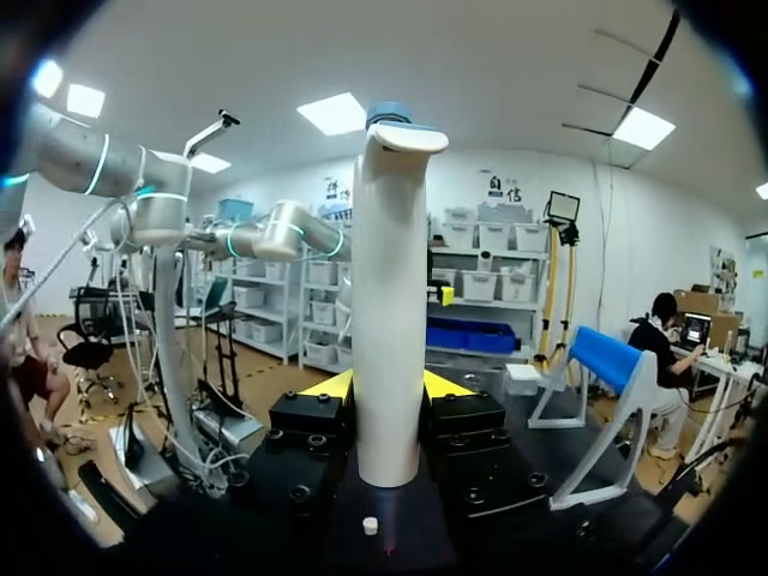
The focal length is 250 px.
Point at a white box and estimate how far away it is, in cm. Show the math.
Location: (478, 282)
Edges: (463, 286), (495, 286)
Size in the image = 495 − 463 = 32 px
True size ≈ 25.5 cm
Distance = focal length × true size / size in the image = 250 × 25.5 / 32 = 199.2 cm
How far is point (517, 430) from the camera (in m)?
0.474
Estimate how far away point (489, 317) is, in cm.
245.3
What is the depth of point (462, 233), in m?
2.124
